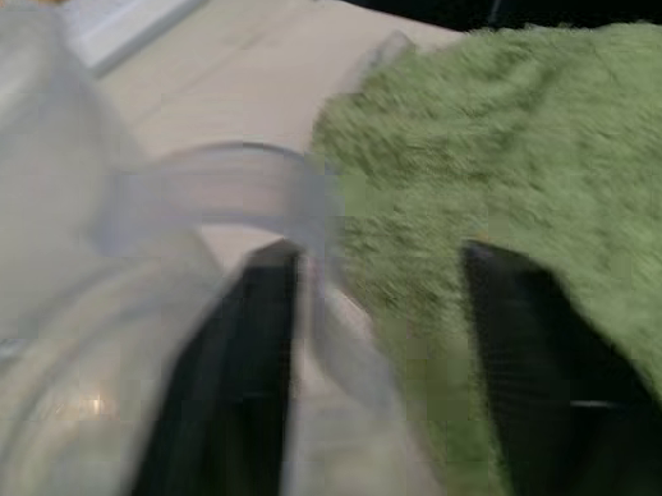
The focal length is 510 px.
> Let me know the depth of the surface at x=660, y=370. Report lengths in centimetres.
10.5
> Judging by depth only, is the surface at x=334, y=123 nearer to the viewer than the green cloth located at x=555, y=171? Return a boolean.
false
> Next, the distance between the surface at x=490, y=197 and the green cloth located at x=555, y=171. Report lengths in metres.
0.018
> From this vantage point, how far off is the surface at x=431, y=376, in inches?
4.6
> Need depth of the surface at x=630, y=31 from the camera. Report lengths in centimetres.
13.6
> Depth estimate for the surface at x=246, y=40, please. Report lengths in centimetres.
30.6
